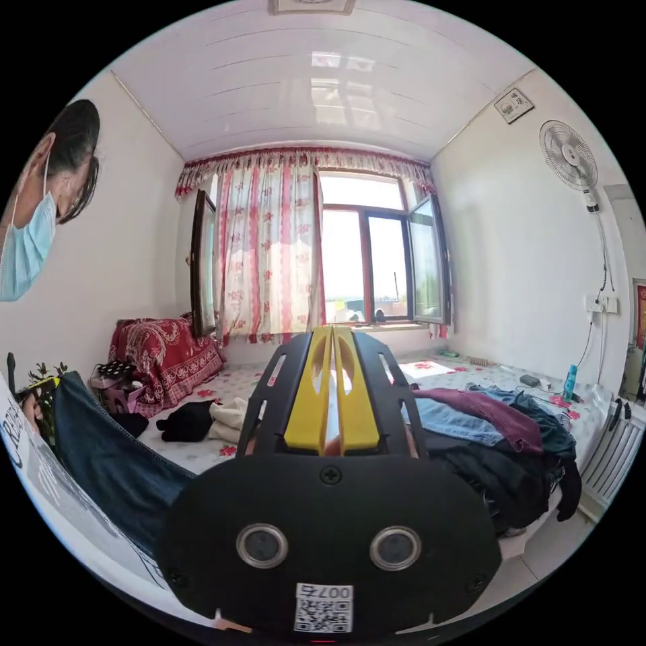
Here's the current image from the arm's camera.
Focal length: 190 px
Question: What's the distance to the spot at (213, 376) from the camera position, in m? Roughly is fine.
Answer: The camera is 1.57 m from the spot at (213, 376).

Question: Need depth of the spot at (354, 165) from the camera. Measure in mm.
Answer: About 1694 mm.

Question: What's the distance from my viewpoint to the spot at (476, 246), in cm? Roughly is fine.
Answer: Somewhere near 137 cm.

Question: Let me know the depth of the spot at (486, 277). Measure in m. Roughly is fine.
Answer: Depth: 1.34 m.

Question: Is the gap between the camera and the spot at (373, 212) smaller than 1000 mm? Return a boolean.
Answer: false

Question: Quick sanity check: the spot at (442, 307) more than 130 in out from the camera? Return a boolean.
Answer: false

